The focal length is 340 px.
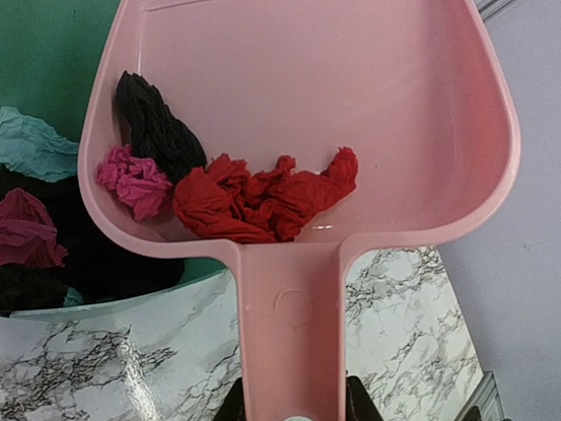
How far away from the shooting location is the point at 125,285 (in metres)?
0.277

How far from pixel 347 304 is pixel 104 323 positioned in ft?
1.102

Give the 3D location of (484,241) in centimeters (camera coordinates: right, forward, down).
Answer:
(43.3, 63.8, 6.6)

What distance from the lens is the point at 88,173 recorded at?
0.320ft

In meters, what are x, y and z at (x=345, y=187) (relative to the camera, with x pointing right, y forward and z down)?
(0.021, 0.110, -0.008)

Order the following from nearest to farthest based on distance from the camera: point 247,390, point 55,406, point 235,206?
point 247,390 → point 235,206 → point 55,406

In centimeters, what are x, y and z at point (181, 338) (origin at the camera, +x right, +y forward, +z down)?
(-11.2, 35.3, 14.1)

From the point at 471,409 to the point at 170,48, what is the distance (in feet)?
2.605

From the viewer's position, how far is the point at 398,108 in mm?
115

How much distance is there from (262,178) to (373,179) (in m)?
0.038

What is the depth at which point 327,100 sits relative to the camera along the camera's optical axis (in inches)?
4.63

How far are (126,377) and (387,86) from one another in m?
0.353

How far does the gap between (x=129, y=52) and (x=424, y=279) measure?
63.0 cm

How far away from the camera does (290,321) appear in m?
0.080

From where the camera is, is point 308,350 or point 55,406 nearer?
point 308,350

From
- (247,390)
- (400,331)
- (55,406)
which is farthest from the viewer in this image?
(400,331)

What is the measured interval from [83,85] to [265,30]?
215mm

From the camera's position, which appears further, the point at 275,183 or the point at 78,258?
the point at 78,258

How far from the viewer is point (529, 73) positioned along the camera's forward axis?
1.606ft

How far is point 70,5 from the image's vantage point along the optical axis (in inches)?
7.08

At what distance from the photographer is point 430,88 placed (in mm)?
114

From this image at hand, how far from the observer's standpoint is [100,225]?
0.091 m

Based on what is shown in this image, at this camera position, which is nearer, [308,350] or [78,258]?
[308,350]
